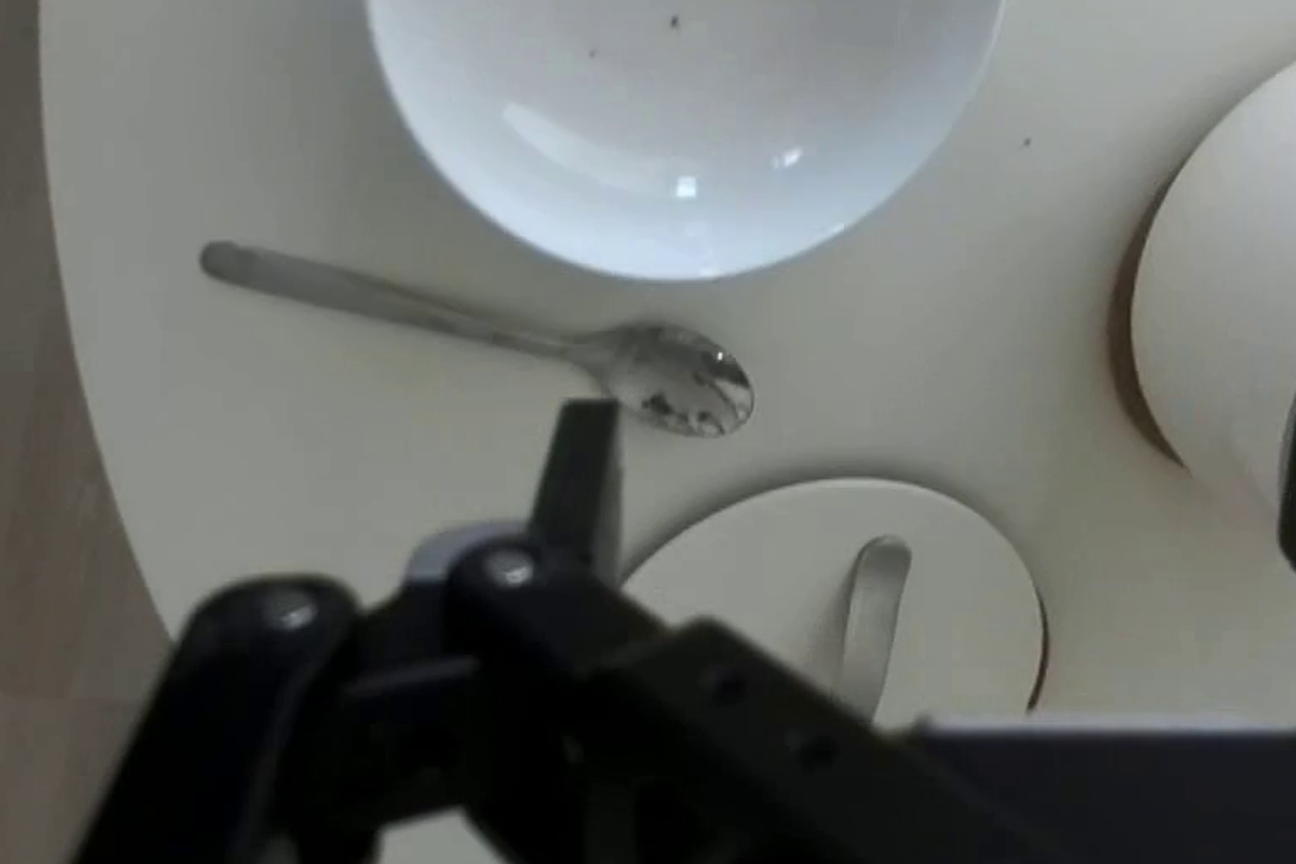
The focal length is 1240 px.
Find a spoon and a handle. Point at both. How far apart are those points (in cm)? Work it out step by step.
Spoon: pixel (667, 373), depth ≈ 42.9 cm
Handle: pixel (270, 272), depth ≈ 39.4 cm
Offset in the image plane ≈ 12.9 cm
Depth offset = 42.9 − 39.4 = 3.5 cm
Distance = √(offset in the image plane² + depth offset²) = √(12.9² + 3.5²) = 13.4 cm
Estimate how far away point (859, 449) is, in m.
0.490
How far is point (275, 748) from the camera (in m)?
0.090
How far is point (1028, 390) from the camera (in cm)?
49.8
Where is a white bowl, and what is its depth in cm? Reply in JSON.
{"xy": [682, 64], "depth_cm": 39.5}
